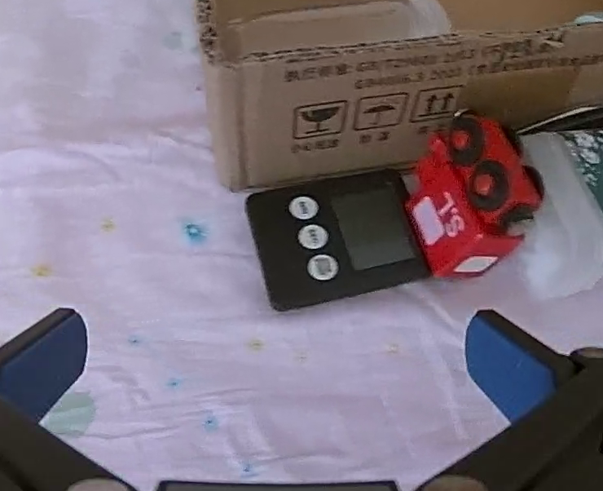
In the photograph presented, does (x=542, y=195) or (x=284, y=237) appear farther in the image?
(x=284, y=237)

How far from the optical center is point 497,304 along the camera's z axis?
0.23 metres

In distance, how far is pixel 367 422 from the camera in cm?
21.1

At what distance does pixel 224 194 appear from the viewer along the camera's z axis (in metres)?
0.25

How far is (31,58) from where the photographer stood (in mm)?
283

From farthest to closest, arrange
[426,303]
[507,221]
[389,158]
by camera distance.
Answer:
[389,158]
[426,303]
[507,221]

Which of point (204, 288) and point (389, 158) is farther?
point (389, 158)

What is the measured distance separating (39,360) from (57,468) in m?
0.05

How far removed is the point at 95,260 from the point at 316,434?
10.9cm

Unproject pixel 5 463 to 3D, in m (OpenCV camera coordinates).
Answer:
(-0.037, 0.029, 0.067)

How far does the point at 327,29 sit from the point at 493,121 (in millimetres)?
74

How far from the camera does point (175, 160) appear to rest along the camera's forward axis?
0.26 metres

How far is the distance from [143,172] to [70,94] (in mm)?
63

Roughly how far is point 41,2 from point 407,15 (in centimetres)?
21.5

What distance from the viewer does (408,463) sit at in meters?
0.20

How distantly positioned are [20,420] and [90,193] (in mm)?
187

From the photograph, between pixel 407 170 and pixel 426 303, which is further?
pixel 407 170

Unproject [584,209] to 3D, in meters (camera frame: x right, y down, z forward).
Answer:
(0.106, -0.011, 0.210)

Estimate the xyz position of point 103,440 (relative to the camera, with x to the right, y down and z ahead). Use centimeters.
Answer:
(-6.9, 7.1, 20.0)

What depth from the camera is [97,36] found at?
11.61 inches

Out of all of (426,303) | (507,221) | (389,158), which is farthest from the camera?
(389,158)

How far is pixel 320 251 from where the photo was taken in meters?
0.23

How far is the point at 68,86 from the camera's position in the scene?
0.28 m
